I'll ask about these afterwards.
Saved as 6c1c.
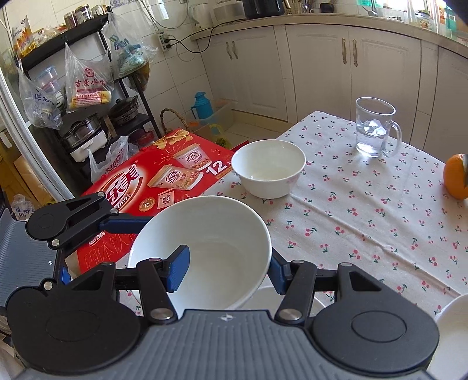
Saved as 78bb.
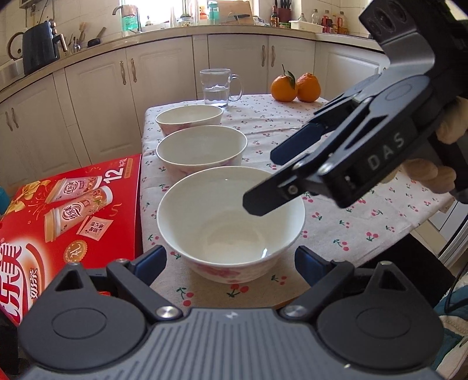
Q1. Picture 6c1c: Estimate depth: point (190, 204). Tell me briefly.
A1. Point (190, 204) lies at roughly 6.6 inches from the camera.

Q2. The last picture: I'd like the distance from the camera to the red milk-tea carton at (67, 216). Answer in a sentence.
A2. The range from the camera to the red milk-tea carton at (67, 216) is 10.6 inches.

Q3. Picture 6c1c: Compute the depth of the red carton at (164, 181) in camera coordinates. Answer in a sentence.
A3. From the lens, the red carton at (164, 181) is about 19.0 inches away.

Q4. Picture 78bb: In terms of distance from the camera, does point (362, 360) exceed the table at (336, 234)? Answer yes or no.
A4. No

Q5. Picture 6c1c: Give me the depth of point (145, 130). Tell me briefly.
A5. Looking through the camera, point (145, 130) is about 60.3 inches away.

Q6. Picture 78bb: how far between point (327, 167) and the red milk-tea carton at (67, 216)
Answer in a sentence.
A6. The straight-line distance between point (327, 167) and the red milk-tea carton at (67, 216) is 13.9 inches.

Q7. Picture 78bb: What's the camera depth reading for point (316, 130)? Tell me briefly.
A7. The depth at point (316, 130) is 6.7 inches.

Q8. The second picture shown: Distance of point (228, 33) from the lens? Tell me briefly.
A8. Point (228, 33) appears at a camera distance of 39.5 inches.

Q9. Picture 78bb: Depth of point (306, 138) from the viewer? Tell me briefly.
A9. The depth at point (306, 138) is 7.0 inches.

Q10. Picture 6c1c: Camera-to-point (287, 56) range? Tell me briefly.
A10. Point (287, 56) lies at roughly 41.4 inches from the camera.

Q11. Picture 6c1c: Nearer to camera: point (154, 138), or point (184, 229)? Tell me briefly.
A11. Depth-wise, of point (154, 138) and point (184, 229), the nearer is point (184, 229).

